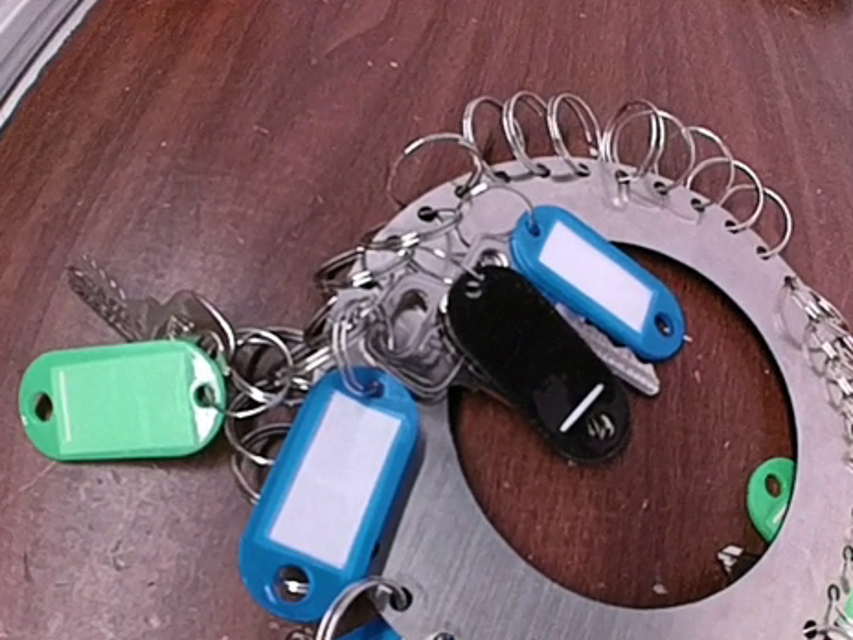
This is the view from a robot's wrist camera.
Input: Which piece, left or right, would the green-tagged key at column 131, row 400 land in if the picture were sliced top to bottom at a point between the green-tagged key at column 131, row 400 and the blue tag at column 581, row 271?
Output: left
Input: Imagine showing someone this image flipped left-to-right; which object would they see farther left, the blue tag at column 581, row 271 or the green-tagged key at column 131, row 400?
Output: the blue tag
